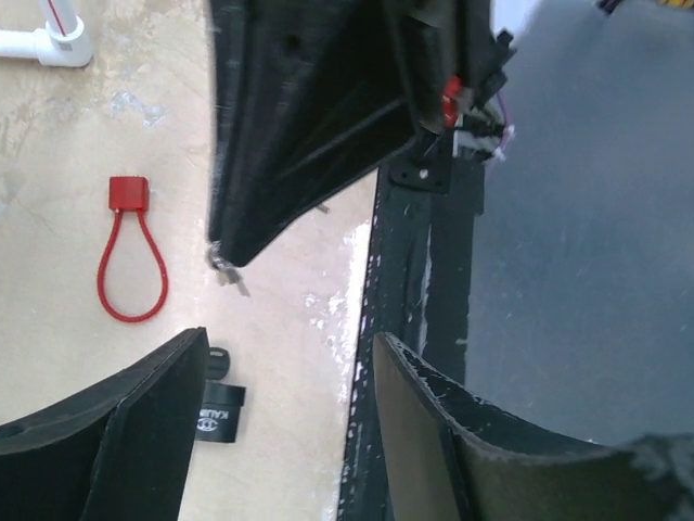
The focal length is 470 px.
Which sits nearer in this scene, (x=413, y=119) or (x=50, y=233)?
(x=413, y=119)

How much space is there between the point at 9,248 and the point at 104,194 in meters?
0.095

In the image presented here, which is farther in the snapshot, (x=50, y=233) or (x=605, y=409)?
(x=605, y=409)

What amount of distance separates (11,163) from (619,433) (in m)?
0.666

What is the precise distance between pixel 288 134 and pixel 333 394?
1.147 feet

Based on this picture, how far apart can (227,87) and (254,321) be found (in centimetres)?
33.3

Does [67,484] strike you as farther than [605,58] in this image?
No

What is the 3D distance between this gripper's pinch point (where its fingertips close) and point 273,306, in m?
0.307

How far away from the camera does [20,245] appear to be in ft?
1.317

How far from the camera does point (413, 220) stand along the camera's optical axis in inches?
20.04

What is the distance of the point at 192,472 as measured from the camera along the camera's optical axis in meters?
0.389

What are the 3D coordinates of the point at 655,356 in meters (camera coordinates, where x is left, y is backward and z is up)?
(-0.342, -0.538, -0.107)

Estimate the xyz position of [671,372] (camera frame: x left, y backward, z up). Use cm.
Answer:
(-35.9, -53.8, -12.5)

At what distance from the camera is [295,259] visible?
1.534 feet

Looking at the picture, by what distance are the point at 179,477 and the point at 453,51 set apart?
0.444 ft

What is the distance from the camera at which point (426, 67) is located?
0.130 meters

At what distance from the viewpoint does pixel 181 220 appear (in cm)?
44.8

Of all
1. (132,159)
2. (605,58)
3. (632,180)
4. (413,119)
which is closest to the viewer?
(413,119)

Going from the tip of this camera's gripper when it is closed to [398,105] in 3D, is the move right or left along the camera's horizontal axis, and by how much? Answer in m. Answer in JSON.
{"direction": "right", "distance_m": 0.034}

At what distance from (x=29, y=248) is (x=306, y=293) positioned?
0.850 ft

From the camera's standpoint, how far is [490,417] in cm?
8.3

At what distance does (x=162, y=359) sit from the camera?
0.109 m

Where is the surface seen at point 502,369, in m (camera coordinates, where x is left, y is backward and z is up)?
(-0.157, -0.485, -0.111)

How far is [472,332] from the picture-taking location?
0.488 metres

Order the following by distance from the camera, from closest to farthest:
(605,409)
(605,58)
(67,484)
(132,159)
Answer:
(67,484) < (132,159) < (605,409) < (605,58)

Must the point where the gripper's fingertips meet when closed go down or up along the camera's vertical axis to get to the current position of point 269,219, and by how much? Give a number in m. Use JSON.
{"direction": "up", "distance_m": 0.039}

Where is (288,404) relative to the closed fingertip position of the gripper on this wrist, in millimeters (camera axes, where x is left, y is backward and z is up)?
(36, -280, -107)
